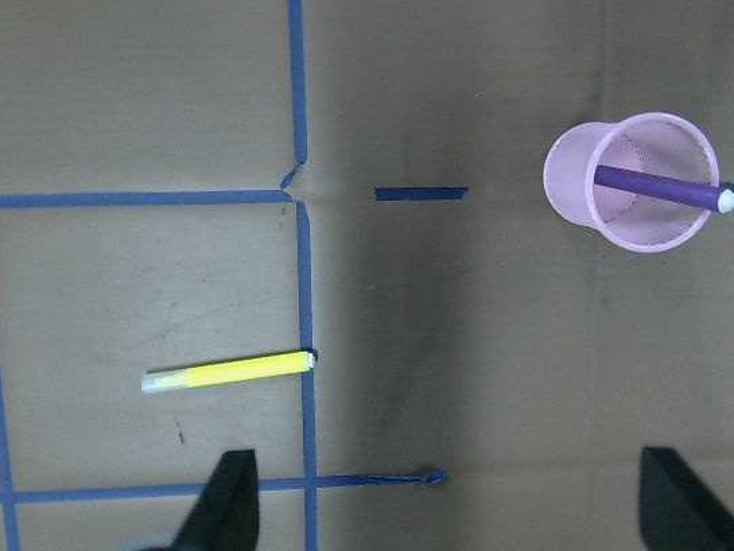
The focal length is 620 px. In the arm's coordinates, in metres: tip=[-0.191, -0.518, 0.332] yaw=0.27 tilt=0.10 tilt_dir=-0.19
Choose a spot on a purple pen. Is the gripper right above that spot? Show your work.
Purple pen: at (694, 194)
Spot straight below the gripper: (381, 240)
Gap right in the picture: about 0.179 m
Gap up in the picture: about 0.046 m
Picture right, in the arm's axes = (cos(yaw), sin(yaw)) = (cos(0.27), sin(0.27)) = (0.964, 0.267)
Picture up, in the arm's axes = (-sin(yaw), cos(yaw)) = (-0.267, 0.964)
Move = gap right * picture right + gap up * picture up = 0.179 * (0.964, 0.267) + 0.046 * (-0.267, 0.964) = (0.160, 0.092) m
Target = tip + move = (-0.191, -0.518) + (0.160, 0.092) = (-0.031, -0.426) m
Length of the move = sqrt(0.160^2 + 0.092^2) = 0.185 m
Lined up (within 0.02 m)? 0.185 >= 0.02, so no
